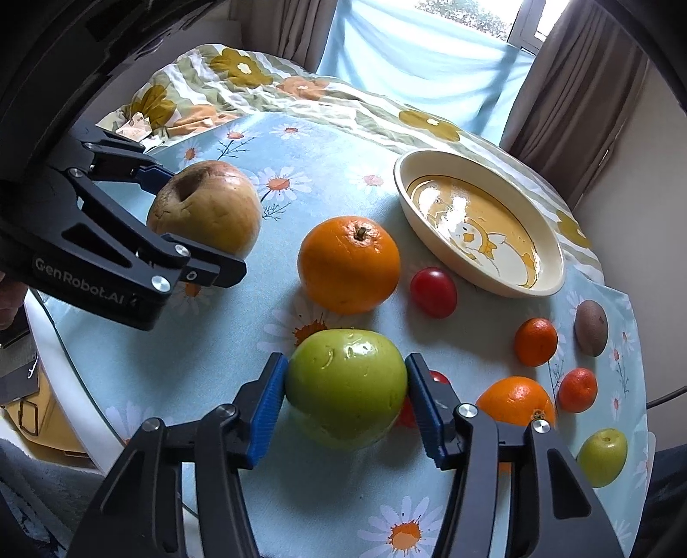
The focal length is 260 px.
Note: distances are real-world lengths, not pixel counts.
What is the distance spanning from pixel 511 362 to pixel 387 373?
132 millimetres

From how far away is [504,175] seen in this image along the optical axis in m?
0.771

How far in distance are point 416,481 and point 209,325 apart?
151 millimetres

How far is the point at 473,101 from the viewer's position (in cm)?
103.1

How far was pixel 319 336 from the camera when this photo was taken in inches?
4.39

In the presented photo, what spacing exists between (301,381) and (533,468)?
0.089 metres

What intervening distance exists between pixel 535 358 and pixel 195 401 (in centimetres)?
22.3

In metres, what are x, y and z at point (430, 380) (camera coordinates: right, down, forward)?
(0.033, 0.033, 0.093)

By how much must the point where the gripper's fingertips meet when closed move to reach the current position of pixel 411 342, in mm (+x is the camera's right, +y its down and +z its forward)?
(41, -5, 34)

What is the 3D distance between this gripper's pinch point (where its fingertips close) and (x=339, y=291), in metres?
0.039

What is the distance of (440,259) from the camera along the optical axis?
0.633ft

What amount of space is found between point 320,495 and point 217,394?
3.04 inches

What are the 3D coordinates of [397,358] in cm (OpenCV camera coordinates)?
(2.2, 2.7, 10.7)

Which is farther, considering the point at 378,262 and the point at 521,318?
the point at 521,318

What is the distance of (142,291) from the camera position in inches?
2.39

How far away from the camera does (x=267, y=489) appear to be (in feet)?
0.334

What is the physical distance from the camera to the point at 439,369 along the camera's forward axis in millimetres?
156

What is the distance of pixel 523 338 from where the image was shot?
0.517 feet

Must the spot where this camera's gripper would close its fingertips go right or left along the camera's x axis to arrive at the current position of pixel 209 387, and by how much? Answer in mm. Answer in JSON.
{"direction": "left", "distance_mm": 76}

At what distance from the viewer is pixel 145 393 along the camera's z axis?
0.368 feet

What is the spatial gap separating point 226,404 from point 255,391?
0.042ft

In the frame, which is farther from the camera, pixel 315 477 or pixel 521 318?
pixel 521 318

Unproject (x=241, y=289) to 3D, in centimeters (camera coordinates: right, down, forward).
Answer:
(-6.7, -0.3, 16.2)

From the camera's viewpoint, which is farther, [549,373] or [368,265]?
[549,373]

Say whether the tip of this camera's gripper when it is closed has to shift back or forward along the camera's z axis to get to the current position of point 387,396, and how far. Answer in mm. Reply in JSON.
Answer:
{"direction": "back", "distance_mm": 34}

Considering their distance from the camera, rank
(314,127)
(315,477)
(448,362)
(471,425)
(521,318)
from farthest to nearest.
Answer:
(314,127), (521,318), (448,362), (315,477), (471,425)

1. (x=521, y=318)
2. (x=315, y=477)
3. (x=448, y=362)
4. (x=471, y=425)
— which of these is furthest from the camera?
(x=521, y=318)
